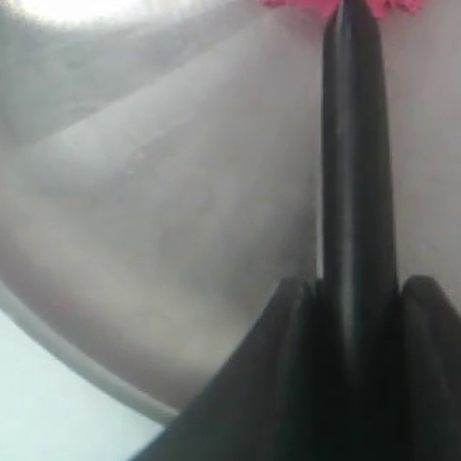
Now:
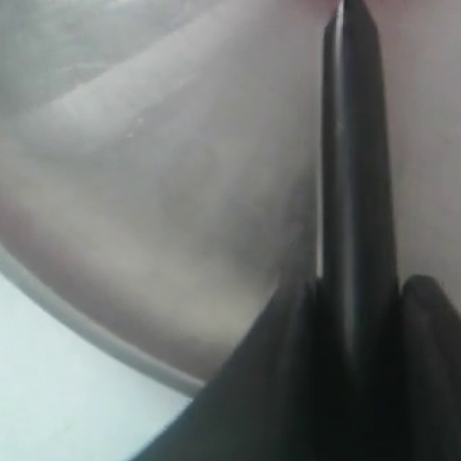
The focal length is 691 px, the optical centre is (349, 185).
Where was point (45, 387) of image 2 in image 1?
[40, 425]
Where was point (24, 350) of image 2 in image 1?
[20, 388]
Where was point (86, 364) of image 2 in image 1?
[81, 403]
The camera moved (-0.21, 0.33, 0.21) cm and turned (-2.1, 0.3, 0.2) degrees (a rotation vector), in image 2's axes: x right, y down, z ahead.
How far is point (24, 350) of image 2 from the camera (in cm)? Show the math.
Same point in image 1: (20, 388)
Lens distortion: small
With the camera's turn undone = (20, 388) rotated by (2.1, -0.3, -0.2) degrees = (20, 362)
Shift in y = 362 - 350 = 12 px
Pixels from centre = 362 - 185 = 177 px
Depth = (focal length * move down - pixels from centre * move ahead) / shift = (691 * 0.33 - 177 * 0.21) / 12 = (228.03 - 37.17) / 12 = 190.86 / 12 = 15.9 cm
